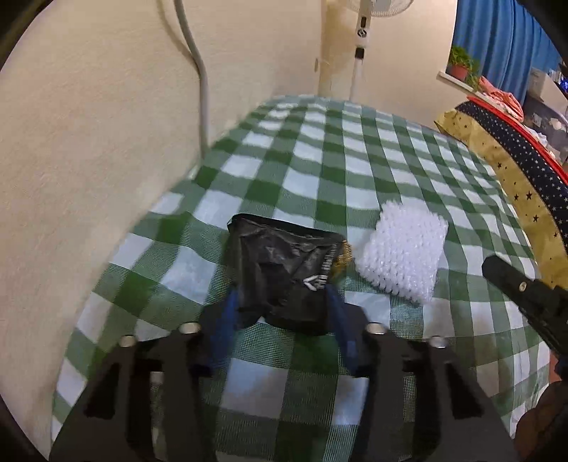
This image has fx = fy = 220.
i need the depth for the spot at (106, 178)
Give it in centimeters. 11 centimeters
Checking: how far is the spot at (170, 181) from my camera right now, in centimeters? 19 centimeters
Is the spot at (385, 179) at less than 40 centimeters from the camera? Yes
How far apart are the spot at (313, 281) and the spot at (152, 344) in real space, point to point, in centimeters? 9 centimeters
